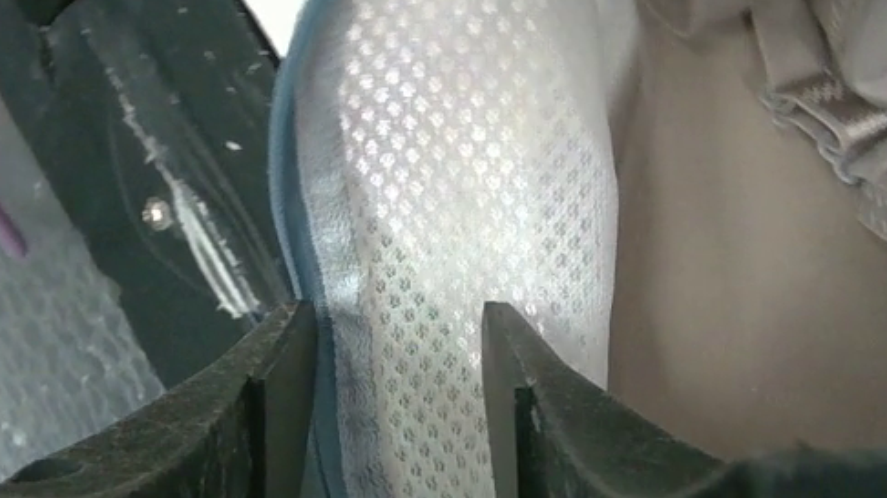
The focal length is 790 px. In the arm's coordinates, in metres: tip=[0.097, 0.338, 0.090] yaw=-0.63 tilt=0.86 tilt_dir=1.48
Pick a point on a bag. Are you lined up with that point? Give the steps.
Bag: pixel (740, 90)
Where the gripper would land if lowered vertically: (394, 316)
Offset right in the image ≈ 0.047 m
Offset up in the image ≈ 0.041 m
Image right, in the arm's axes = (cos(yaw), sin(yaw)) = (cos(-0.63), sin(-0.63)) = (0.808, -0.589)
Image up, in the arm's axes = (-sin(yaw), cos(yaw)) = (0.589, 0.808)
Move = offset right × image right + offset up × image up = 0.047 × (0.808, -0.589) + 0.041 × (0.589, 0.808) = (0.062, 0.005) m
Target = tip + move = (0.097, 0.338) + (0.062, 0.005) = (0.159, 0.343) m
Length of the move = √(0.062² + 0.005²) = 0.062 m
Lined up (within 0.02 m)? 0.062 ≥ 0.02, so no
